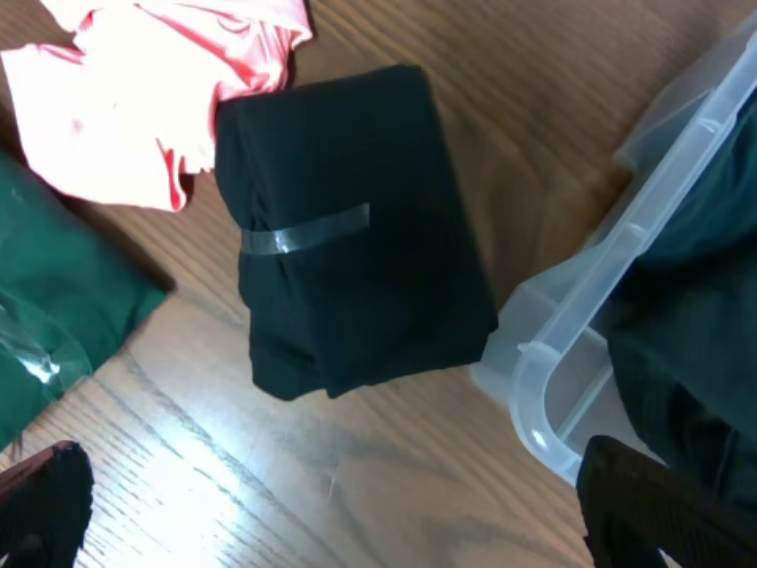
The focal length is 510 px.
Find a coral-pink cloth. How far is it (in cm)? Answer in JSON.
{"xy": [115, 100], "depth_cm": 29.4}
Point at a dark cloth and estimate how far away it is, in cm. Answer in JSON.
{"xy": [371, 302], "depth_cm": 27.0}
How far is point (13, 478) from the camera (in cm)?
7.6
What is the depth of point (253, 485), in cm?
30.6
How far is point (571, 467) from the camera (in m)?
0.190
